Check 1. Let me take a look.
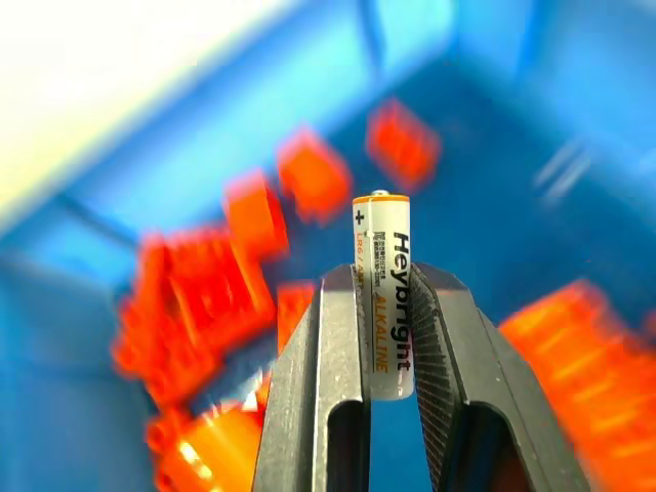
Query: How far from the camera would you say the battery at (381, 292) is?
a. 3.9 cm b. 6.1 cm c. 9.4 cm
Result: c
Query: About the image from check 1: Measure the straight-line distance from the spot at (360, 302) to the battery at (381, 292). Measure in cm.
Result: 1.0 cm
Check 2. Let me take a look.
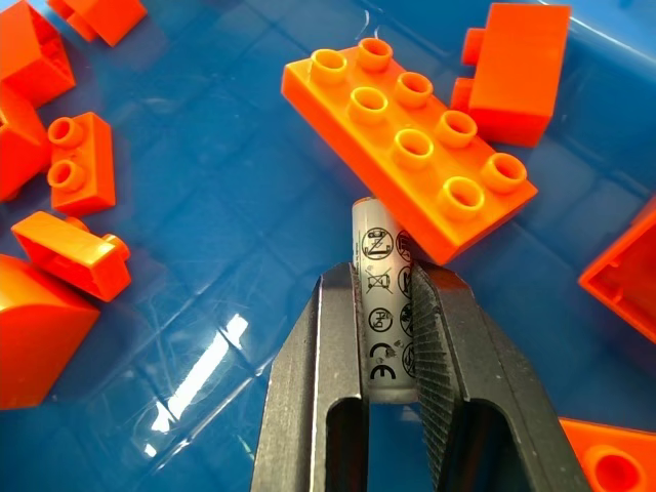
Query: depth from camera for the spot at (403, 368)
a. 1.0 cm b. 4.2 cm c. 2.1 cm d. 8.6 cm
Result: d
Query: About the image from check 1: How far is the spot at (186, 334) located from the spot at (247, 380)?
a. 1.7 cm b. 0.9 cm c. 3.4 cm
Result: c
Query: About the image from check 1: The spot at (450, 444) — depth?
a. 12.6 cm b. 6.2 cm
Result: b
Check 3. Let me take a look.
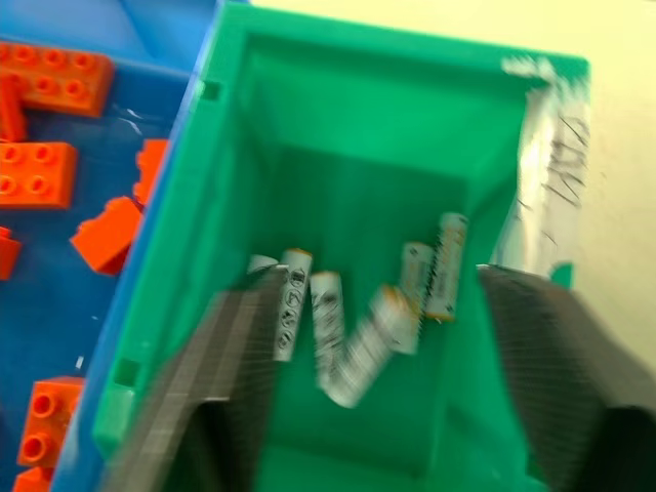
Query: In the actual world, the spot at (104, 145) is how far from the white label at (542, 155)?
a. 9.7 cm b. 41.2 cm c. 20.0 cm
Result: c
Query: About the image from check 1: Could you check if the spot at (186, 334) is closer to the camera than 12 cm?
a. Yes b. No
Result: b
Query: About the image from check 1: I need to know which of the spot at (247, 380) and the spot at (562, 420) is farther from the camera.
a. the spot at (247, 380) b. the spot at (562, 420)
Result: a
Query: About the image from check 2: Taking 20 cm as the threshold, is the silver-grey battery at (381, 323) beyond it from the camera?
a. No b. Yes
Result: a
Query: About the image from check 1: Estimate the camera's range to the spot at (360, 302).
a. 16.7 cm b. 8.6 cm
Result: b
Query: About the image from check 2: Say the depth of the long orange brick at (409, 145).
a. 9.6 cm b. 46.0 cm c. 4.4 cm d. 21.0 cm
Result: a
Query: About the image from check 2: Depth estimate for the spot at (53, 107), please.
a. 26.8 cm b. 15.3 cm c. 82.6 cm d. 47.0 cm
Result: b
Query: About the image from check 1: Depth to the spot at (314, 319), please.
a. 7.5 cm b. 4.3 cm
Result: a
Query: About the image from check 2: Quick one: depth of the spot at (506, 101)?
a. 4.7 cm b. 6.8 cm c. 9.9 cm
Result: c
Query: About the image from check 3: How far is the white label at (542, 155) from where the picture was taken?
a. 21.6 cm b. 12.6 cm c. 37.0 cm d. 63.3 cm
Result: b
